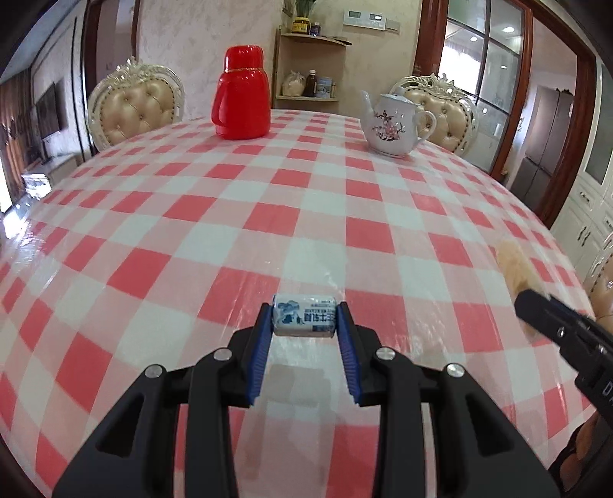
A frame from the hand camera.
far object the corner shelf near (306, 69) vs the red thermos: the corner shelf
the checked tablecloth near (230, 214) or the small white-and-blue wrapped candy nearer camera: the small white-and-blue wrapped candy
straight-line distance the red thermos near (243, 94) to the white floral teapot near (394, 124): 13 inches
